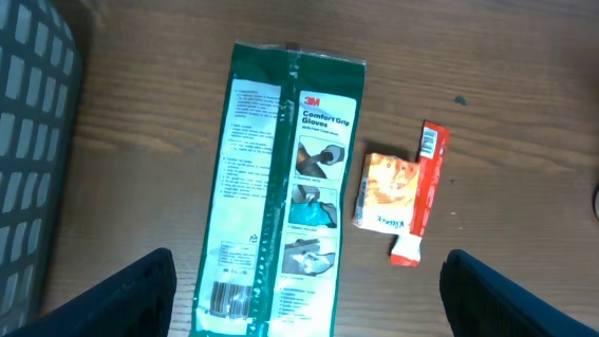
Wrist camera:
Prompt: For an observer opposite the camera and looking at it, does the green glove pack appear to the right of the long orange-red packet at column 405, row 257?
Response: Yes.

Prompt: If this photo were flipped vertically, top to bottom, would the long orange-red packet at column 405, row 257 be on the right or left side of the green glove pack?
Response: Right.

